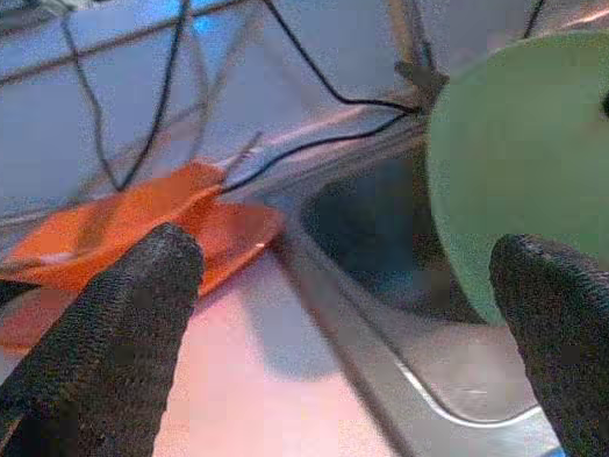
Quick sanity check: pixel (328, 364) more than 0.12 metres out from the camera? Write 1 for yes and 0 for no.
1
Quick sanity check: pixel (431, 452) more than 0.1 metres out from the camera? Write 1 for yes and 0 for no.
1
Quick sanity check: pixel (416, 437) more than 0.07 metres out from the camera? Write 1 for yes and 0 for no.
1
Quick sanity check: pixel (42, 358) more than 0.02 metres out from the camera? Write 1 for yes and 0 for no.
1
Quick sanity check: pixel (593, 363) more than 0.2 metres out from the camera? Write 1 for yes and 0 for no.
0
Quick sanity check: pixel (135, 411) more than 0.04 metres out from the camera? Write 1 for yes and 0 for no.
1
